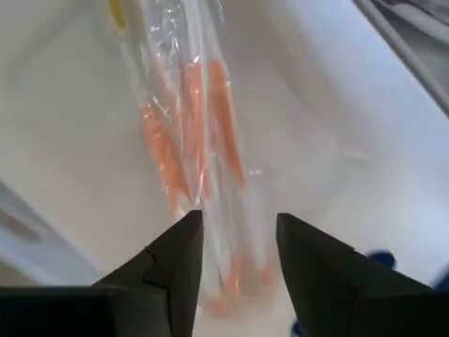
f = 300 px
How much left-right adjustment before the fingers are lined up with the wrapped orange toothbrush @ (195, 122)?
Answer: Best guess: 0.020m to the left.
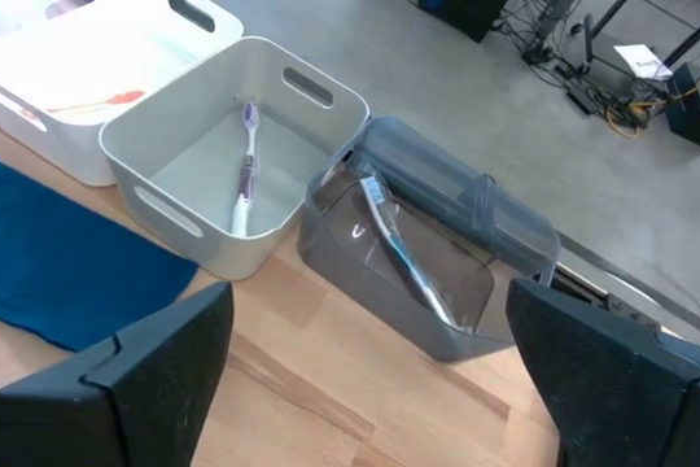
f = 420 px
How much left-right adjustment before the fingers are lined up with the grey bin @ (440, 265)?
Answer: Best guess: 0.083m to the right.
